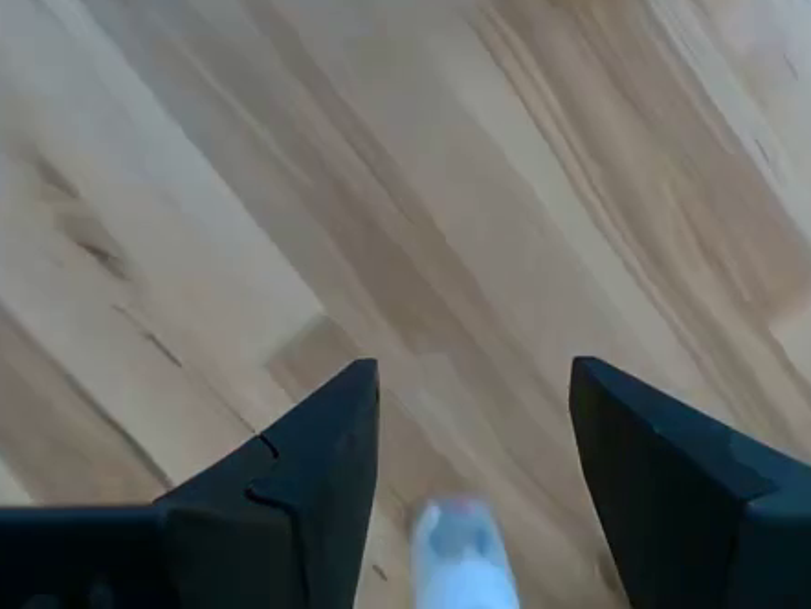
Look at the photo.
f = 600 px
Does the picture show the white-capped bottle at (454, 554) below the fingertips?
Yes.

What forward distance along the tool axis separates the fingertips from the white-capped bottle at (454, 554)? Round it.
Counting only the direction the gripper points, the white-capped bottle at (454, 554) is ahead of the jaw tips by 6 cm.

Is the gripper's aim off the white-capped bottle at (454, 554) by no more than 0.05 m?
no

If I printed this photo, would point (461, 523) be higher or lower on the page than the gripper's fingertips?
In the photo, point (461, 523) appears lower than the gripper's fingertips.

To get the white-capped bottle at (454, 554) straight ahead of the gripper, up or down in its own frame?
In the gripper frame, pointing straight at the white-capped bottle at (454, 554) requires the gripper to move down.

